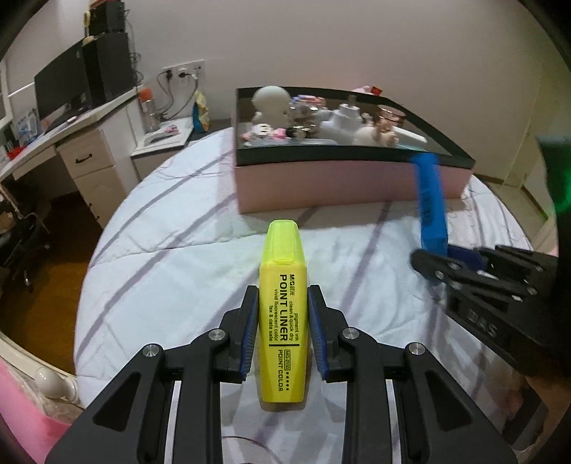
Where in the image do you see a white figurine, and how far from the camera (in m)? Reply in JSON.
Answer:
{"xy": [270, 104], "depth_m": 0.238}

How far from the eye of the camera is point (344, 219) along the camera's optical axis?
0.184 meters

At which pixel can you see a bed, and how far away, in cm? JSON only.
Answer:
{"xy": [171, 257], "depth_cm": 14.7}

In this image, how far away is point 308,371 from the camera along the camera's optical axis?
0.338ft

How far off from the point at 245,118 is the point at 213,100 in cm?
100.2

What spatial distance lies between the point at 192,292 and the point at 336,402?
110mm

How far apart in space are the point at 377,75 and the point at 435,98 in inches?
21.60

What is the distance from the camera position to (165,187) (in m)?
0.204

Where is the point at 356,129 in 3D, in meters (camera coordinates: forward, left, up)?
(0.238, -0.085, 0.124)

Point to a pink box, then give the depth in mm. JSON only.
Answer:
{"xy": [322, 185], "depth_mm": 178}

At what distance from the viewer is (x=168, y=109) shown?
40.10 inches

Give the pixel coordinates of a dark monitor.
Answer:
(59,88)

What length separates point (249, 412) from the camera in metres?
0.085

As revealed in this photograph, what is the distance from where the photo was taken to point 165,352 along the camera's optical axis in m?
0.067

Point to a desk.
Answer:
(70, 138)

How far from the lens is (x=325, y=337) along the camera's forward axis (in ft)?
0.250

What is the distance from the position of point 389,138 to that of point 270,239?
0.185 meters

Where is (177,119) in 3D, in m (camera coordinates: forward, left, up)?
(1.048, 0.613, 0.648)

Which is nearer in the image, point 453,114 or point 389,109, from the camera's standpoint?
point 389,109

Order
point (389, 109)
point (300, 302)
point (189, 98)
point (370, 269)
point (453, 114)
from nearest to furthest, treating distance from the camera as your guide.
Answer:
point (300, 302) < point (370, 269) < point (389, 109) < point (189, 98) < point (453, 114)

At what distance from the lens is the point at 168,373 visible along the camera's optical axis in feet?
0.197

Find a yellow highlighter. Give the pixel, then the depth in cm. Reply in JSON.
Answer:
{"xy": [282, 315], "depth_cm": 10.3}

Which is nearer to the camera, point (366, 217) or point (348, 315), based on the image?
point (348, 315)
